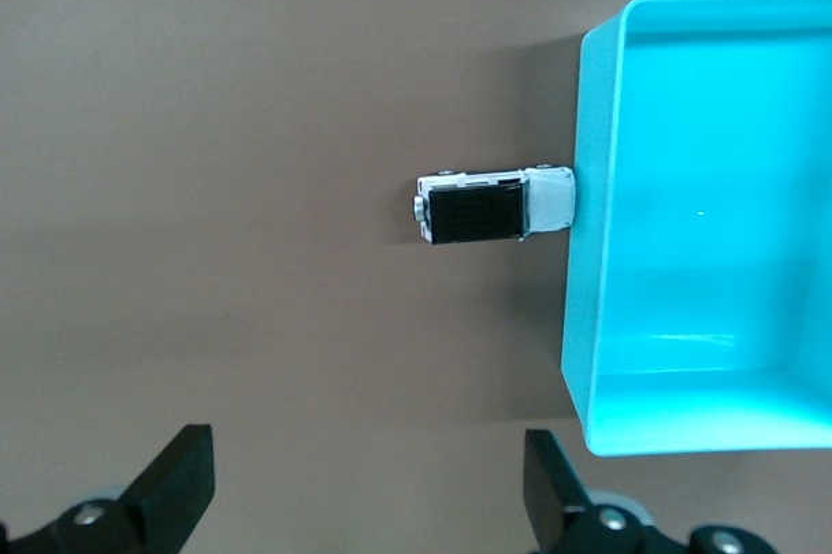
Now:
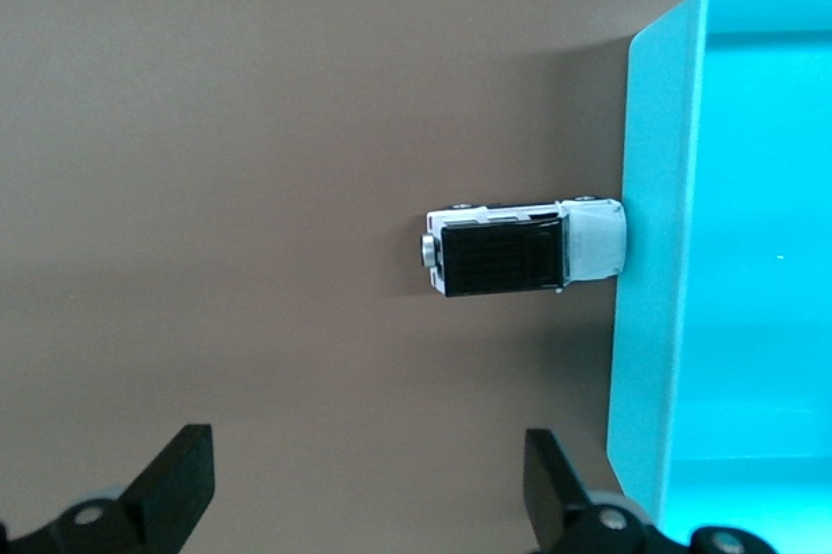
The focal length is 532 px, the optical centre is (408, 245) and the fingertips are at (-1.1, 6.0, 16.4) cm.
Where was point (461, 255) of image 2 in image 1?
[444, 212]
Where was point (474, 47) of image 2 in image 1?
[456, 42]
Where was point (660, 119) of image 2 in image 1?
[601, 105]
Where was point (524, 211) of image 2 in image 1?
[494, 177]
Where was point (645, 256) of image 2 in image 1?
[589, 212]
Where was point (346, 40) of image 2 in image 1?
[352, 36]
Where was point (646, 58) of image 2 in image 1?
[593, 54]
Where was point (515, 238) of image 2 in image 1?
[486, 199]
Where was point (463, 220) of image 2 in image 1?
[445, 185]
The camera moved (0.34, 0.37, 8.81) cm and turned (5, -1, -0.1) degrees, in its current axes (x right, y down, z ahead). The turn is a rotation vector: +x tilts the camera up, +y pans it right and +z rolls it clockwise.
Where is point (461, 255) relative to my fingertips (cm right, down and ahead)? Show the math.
Same point in image 1: (444, 212)
Lens distortion: small
Without the rotation = (444, 212) rotated by (-5, 1, 0.1) degrees = (453, 259)
Shift in x = 453 - 461 = -8 px, too small to triangulate
Depth by eye ≈ 30.9 cm
Right of the camera = (x - centre x) * depth / focal length = (461 - 408) * 30.9 / 532 = 3.1 cm
Down from the camera = (y - centre y) * depth / focal length = (255 - 245) * 30.9 / 532 = 0.6 cm
From the fingertips = (right, down, depth) - fingertips = (3.1, 0.6, 30.9) - (-1.1, 6.0, 16.4) = (4.2, -5.4, 14.5) cm
Between the fingers? no
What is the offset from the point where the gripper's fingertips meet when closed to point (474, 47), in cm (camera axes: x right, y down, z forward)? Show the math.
Same point in image 1: (456, 42)
Lens distortion: small
Without the rotation = (456, 42) rotated by (-5, 1, 0.1) degrees = (464, 93)
Shift in y = 93 - 47 = 46 px
Pixels from centre = 93 - 245 = -152 px
Depth = (focal length * move down - pixels from centre * move ahead) / shift = (532 * 0.37 - (-152) * 8.81) / 46 = (196.84 - (-1339.12)) / 46 = 1535.96 / 46 = 33.4 cm
Right of the camera = (x - centre x) * depth / focal length = (474 - 408) * 33.4 / 532 = 4.1 cm
Down from the camera = (y - centre y) * depth / focal length = (47 - 245) * 33.4 / 532 = -12.4 cm
From the fingertips = (right, down, depth) - fingertips = (4.1, -12.4, 33.4) - (-1.1, 6.0, 16.4) = (5.2, -18.4, 17.0) cm
Between the fingers? no
